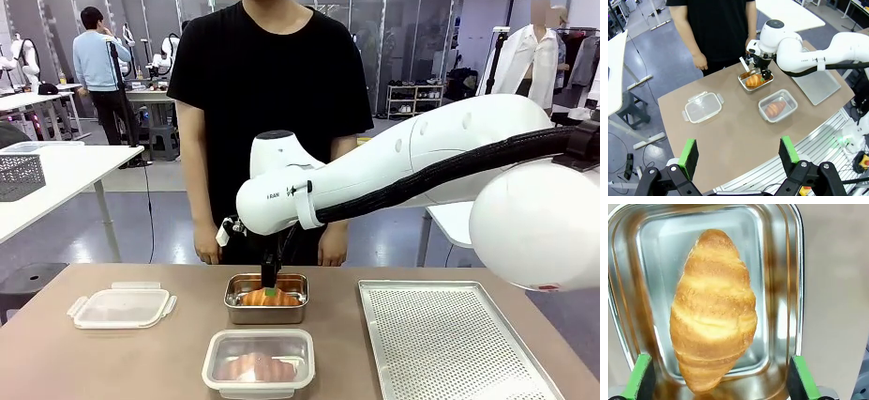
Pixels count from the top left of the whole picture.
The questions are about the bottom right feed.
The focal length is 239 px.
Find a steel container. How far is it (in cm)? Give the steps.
Location: (780, 261)
Endpoints: (612, 315), (803, 295)
Span in pixels = √((803 − 612)² + (315 − 295)²) = 192 px
Actual span ≈ 12.7 cm
Depth = focal length × actual span ÷ span in pixels = 239 × 12.7 ÷ 192 = 15.8 cm
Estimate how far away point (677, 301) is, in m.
0.166
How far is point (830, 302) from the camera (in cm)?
22.3
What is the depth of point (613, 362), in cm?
21.8
